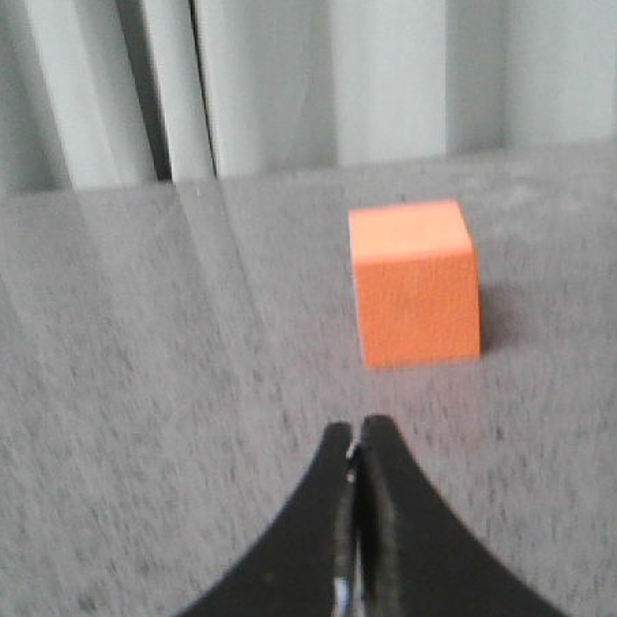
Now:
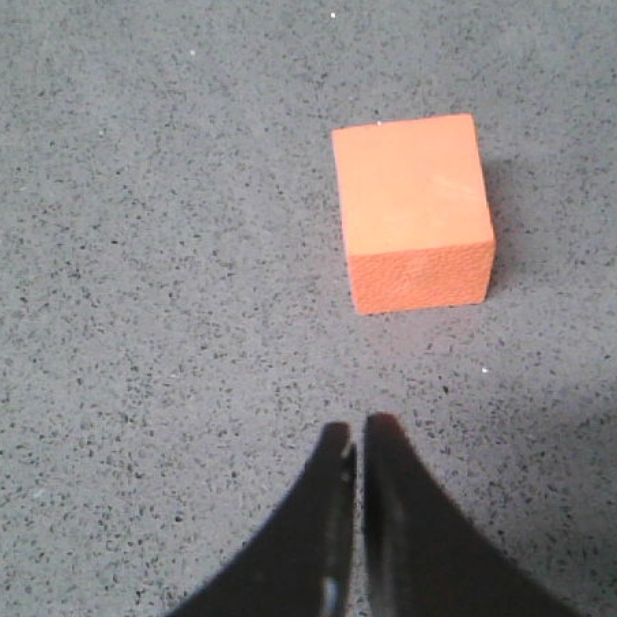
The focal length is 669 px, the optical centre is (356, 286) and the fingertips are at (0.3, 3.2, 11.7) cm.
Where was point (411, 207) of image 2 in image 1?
[407, 241]
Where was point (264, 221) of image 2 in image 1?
[290, 319]
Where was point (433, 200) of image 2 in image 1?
[425, 238]
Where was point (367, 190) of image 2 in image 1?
[372, 235]
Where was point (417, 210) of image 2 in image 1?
[411, 243]
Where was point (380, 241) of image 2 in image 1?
[381, 256]
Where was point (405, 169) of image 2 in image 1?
[404, 226]
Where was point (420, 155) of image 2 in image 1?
[416, 220]
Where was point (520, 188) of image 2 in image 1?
[511, 298]
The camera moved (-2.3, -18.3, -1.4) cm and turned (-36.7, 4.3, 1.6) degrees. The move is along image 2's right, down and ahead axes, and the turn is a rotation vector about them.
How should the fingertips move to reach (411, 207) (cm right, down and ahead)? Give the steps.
Match in image 1: (407, 241)
Lens distortion: small
With the camera's turn undone = (407, 241) rotated by (36.7, -4.3, -1.6) degrees = (354, -287)
Shift in y = -287 - 207 = -494 px
Pixels from centre = -287 - 286 = -573 px
Depth = (focal length * move down - pixels from centre * move ahead) / shift = (669 * (-18.3) - (-573) * (-1.4)) / (-494) = (-12242.7 - 802.2) / (-494) = -13044.9 / (-494) = 26.4 cm
Right of the camera = (x - centre x) * depth / focal length = (411 - 356) * 26.4 / 669 = 2.2 cm
Down from the camera = (y - centre y) * depth / focal length = (207 - 286) * 26.4 / 669 = -3.1 cm
From the fingertips = (right, down, depth) - fingertips = (2.2, -3.1, 26.4) - (0.3, 3.2, 11.7) = (1.9, -6.3, 14.7) cm
If I closed now, would that point be between the fingertips? no
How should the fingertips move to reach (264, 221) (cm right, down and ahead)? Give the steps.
Match in image 1: (290, 319)
Lens distortion: small
With the camera's turn undone = (290, 319) rotated by (36.7, -4.3, -1.6) degrees = (212, -163)
Shift in y = -163 - 221 = -384 px
Pixels from centre = -163 - 286 = -449 px
Depth = (focal length * move down - pixels from centre * move ahead) / shift = (669 * (-18.3) - (-449) * (-1.4)) / (-384) = (-12242.7 - 628.6) / (-384) = -12871.3 / (-384) = 33.5 cm
Right of the camera = (x - centre x) * depth / focal length = (264 - 356) * 33.5 / 669 = -4.6 cm
Down from the camera = (y - centre y) * depth / focal length = (221 - 286) * 33.5 / 669 = -3.3 cm
From the fingertips = (right, down, depth) - fingertips = (-4.6, -3.3, 33.5) - (0.3, 3.2, 11.7) = (-4.9, -6.5, 21.8) cm
If I closed now, would that point be between the fingertips? no
